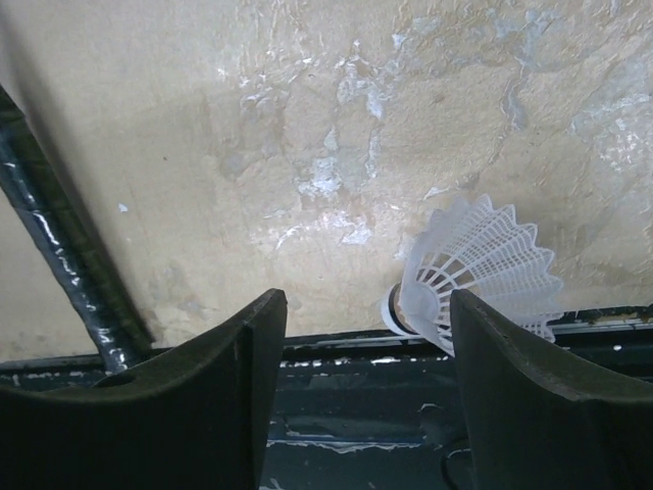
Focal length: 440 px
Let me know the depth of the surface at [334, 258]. 227 mm
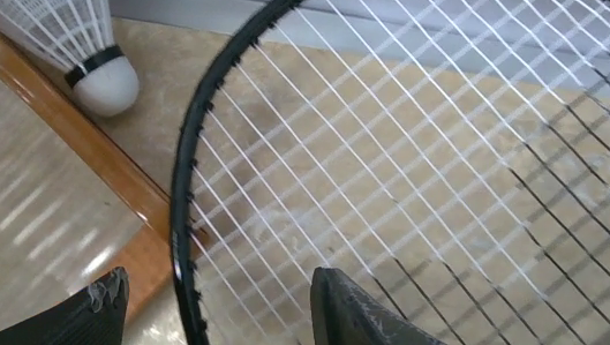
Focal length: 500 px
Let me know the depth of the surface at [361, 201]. 203 mm
